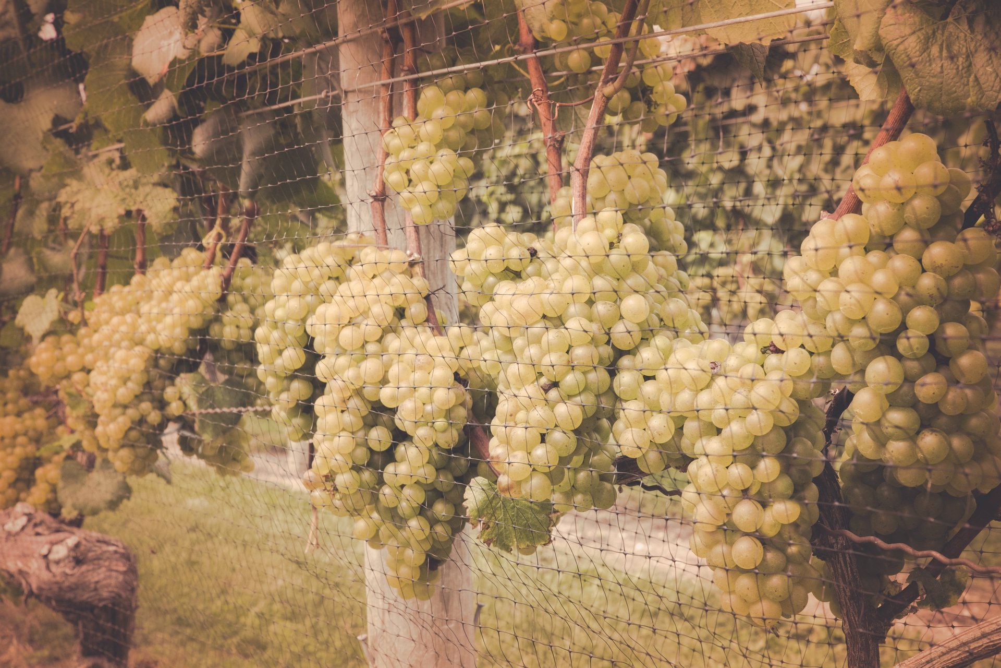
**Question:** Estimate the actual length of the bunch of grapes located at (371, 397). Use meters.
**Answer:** Around 0.209 meters, longest side.

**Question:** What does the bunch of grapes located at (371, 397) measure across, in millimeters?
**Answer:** Around 101 millimeters, I'd say.

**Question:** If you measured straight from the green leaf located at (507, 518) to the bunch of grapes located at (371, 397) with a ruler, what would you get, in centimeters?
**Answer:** About 10.1 centimeters, straight-line.

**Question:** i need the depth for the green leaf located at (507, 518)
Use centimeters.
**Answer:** Close to 46.3 centimeters.

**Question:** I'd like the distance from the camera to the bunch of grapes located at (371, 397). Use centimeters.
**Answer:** Somewhere near 47.3 centimeters.

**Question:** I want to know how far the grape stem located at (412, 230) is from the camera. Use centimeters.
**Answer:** I'd estimate 50.6 centimeters.

